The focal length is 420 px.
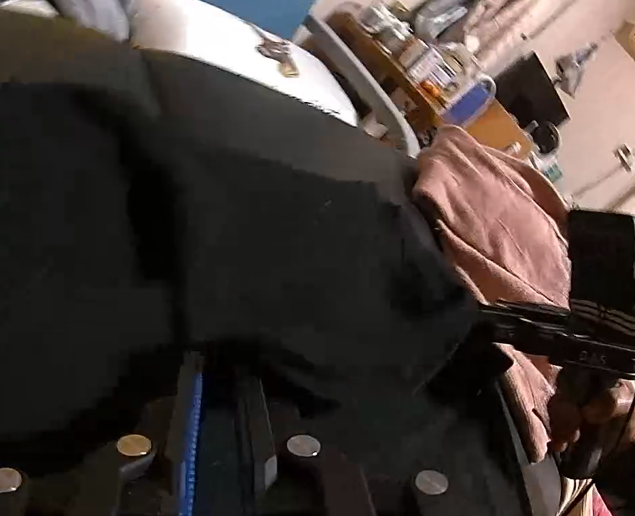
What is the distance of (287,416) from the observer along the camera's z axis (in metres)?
0.086

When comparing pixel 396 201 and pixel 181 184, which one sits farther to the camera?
pixel 396 201

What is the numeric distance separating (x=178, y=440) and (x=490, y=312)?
0.701ft

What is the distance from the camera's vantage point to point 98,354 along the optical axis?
0.360 feet

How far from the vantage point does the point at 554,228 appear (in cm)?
53.3

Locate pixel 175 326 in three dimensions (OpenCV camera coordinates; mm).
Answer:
(-46, 23, 131)

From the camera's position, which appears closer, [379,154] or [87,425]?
[87,425]

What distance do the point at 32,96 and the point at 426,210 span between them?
447 mm

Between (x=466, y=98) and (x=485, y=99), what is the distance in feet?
0.677

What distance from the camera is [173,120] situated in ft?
0.809

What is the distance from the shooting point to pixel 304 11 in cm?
91.6

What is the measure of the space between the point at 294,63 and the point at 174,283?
0.706 metres

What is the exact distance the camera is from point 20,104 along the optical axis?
5.01 inches

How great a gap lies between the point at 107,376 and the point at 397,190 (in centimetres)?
41.7

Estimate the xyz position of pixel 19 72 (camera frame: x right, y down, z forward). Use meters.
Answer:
(-0.158, -0.105, 0.171)

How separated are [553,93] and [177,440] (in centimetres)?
299.2

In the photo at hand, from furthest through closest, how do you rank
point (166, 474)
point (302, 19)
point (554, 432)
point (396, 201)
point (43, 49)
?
point (302, 19), point (396, 201), point (554, 432), point (43, 49), point (166, 474)

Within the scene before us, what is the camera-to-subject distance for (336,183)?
0.290 metres

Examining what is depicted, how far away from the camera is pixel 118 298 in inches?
4.88

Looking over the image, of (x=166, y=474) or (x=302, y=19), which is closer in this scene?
(x=166, y=474)

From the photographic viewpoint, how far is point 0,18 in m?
0.178

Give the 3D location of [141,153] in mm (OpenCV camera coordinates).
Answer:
(-70, -43, 156)

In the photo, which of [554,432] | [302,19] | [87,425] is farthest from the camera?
[302,19]
